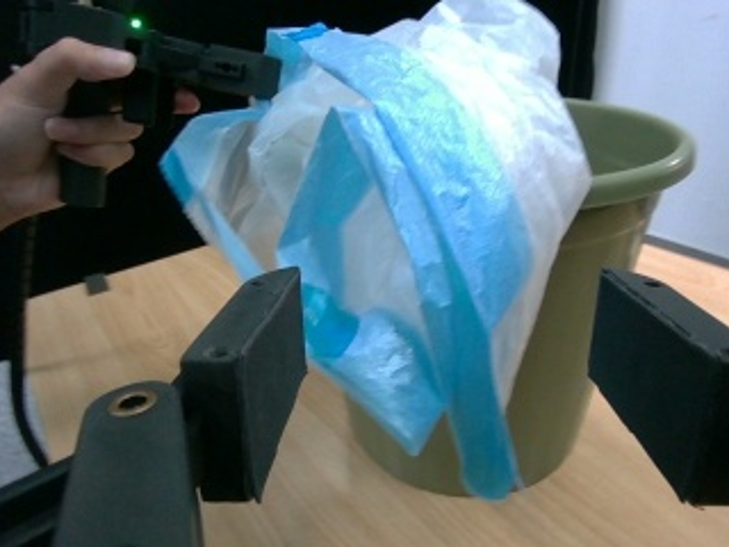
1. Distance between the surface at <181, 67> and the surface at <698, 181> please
1813 mm
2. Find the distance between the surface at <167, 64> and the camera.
293 mm
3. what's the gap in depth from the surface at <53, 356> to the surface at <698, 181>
1148 mm
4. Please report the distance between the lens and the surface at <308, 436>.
341 mm
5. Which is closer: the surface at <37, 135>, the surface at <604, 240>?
The surface at <604, 240>
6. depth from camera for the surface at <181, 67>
294 mm
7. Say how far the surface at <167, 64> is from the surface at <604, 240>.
256 mm
